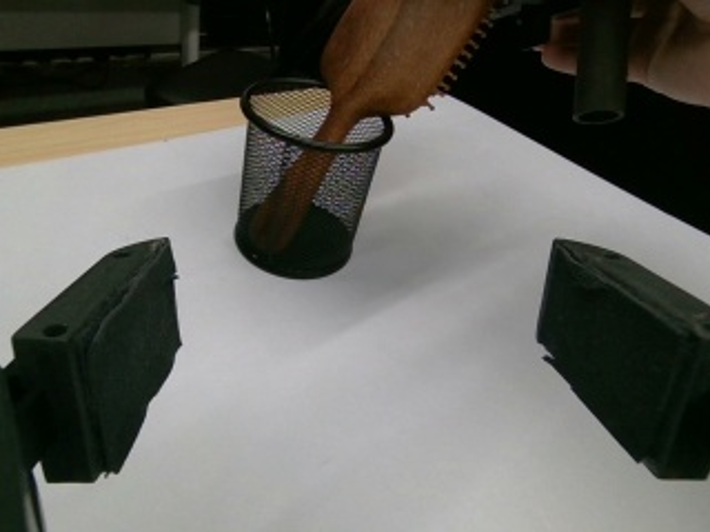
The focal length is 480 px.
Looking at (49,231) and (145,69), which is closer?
(49,231)

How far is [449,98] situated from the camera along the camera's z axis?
2.093ft

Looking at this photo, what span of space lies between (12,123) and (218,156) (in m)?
1.514

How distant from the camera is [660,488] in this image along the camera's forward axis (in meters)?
0.257

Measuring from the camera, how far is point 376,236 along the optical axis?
14.53 inches

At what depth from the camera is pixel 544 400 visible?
11.22 inches

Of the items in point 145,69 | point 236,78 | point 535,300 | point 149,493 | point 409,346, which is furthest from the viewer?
point 145,69

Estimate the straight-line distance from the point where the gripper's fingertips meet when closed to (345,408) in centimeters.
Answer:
15.4

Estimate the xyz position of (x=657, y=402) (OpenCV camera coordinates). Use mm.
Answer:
(47, 21, 78)

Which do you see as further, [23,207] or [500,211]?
[500,211]

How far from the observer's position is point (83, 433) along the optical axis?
65 millimetres

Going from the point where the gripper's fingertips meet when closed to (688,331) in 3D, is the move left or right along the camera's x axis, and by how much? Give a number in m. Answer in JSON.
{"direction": "right", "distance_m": 0.045}

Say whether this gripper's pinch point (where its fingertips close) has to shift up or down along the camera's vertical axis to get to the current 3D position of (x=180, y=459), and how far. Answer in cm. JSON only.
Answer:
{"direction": "down", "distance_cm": 8.4}

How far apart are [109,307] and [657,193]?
0.813 m

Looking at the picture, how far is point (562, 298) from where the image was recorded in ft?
0.327

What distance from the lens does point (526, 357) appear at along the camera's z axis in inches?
12.10

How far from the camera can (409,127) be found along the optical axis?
536 millimetres

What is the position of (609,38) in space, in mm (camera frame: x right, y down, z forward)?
(126, -114, 246)

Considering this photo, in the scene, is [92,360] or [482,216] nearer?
[92,360]

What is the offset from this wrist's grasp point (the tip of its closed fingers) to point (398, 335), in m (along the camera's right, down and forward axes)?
(0.022, 0.041, 0.185)

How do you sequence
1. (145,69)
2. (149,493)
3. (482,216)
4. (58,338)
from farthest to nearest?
(145,69) > (482,216) > (149,493) > (58,338)

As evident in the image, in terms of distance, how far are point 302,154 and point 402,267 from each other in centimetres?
12.6

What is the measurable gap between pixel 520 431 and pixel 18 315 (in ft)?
0.898

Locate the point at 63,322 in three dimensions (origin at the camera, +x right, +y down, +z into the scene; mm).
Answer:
(-41, 8, 65)

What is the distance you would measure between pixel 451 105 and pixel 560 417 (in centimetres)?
44.8

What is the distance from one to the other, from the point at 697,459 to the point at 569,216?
0.421 meters

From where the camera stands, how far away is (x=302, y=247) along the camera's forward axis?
300 millimetres
